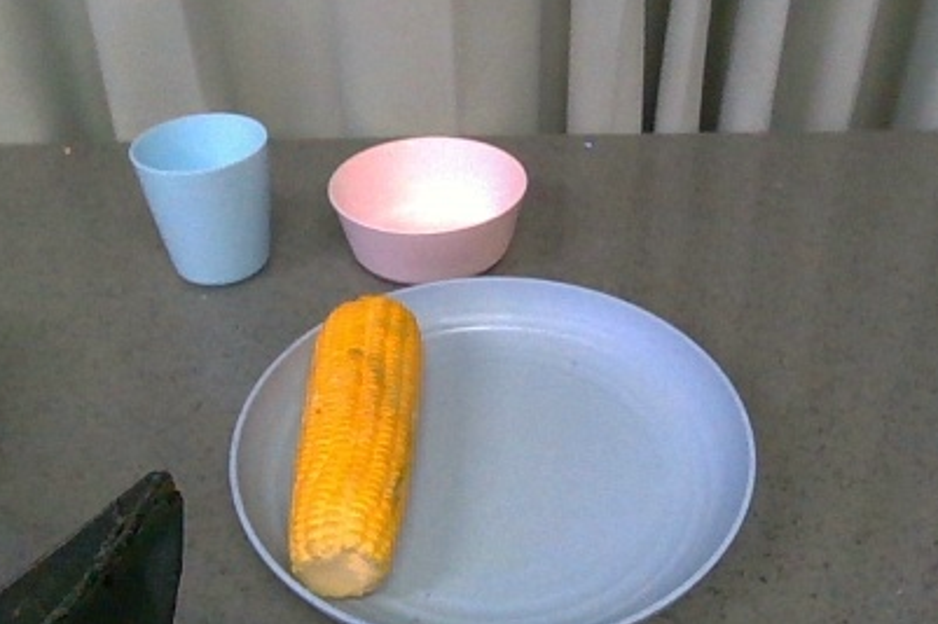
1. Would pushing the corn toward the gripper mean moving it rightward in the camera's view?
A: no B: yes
B
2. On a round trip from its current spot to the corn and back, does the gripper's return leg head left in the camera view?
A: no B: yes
A
